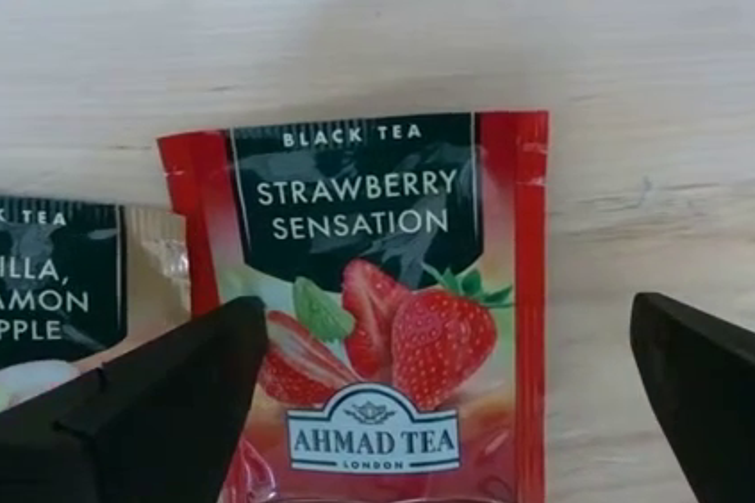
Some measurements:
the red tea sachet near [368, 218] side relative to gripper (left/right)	left
